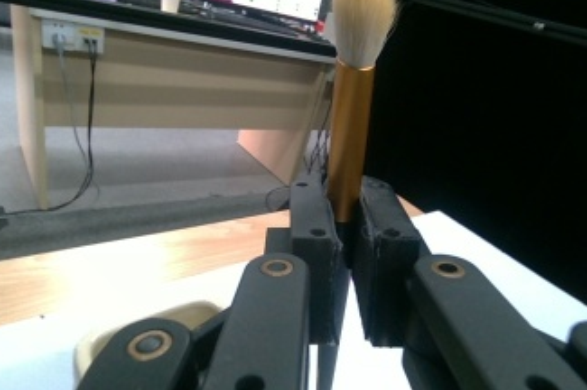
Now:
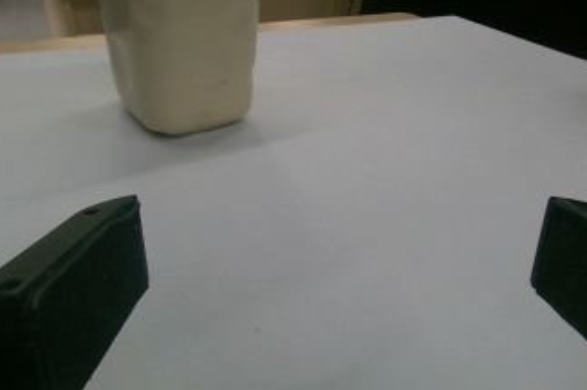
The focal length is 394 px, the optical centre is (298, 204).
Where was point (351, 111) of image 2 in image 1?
out of view
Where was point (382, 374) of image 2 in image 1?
out of view
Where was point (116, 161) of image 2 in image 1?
out of view
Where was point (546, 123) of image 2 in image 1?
out of view
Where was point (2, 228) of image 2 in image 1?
out of view
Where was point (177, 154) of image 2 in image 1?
out of view
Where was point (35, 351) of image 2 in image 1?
on the gripper
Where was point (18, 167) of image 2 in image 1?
out of view
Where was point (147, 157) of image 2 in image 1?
out of view
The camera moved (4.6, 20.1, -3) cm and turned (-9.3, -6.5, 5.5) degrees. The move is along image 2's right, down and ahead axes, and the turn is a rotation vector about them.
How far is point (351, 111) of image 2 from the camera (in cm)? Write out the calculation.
Same point in image 1: out of view, so can't triangulate
Depth by eye ~ 33.8 cm
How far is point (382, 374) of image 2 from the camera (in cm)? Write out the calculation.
Same point in image 1: out of view, so can't triangulate
Depth by eye ~ 15.5 cm
